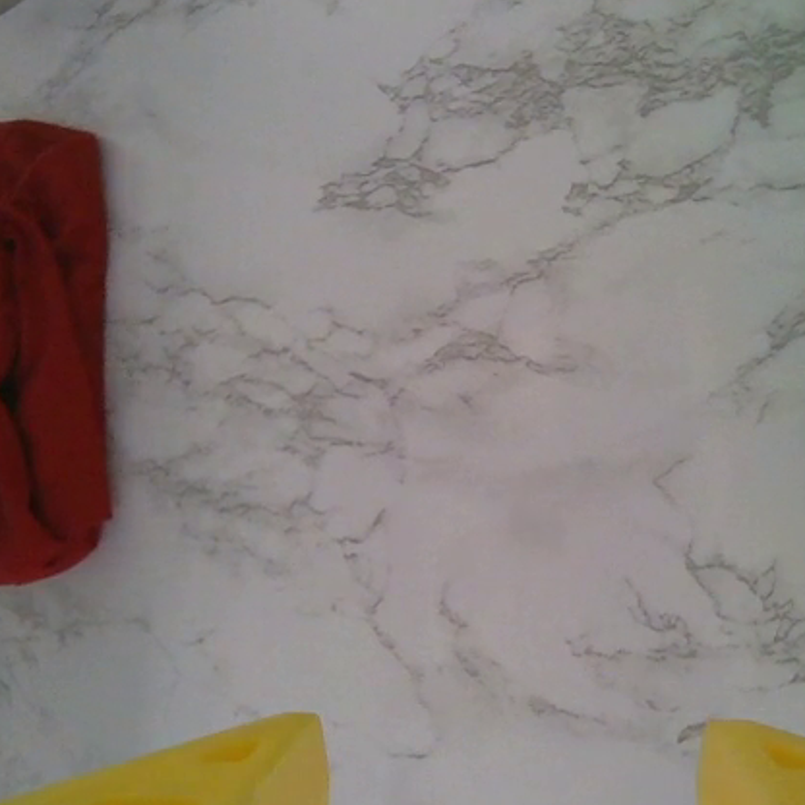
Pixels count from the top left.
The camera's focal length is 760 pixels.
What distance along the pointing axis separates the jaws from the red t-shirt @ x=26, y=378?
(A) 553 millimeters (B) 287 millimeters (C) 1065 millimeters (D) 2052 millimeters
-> B
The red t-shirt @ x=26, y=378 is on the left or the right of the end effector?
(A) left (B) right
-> A
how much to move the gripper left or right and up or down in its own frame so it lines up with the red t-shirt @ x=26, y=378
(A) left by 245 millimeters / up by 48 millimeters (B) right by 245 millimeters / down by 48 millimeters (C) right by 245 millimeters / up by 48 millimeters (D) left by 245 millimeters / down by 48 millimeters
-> D
